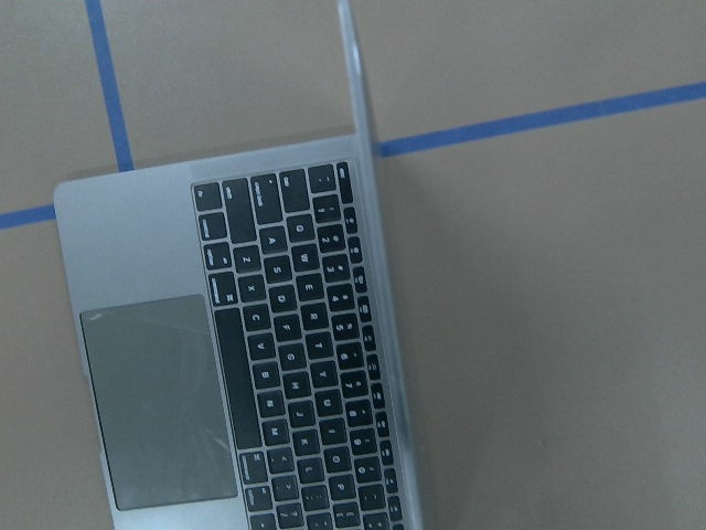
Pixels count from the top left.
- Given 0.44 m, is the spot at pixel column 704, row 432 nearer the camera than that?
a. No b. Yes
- b. Yes
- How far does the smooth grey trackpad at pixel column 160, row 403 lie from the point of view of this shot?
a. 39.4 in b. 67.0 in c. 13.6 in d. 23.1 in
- c. 13.6 in
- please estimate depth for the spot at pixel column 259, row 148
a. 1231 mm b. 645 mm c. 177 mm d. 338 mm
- d. 338 mm
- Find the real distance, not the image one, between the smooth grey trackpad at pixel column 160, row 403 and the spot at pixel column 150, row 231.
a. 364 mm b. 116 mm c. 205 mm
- b. 116 mm
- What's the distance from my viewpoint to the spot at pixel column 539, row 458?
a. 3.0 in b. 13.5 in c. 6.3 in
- b. 13.5 in
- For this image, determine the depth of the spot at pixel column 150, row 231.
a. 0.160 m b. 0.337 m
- b. 0.337 m
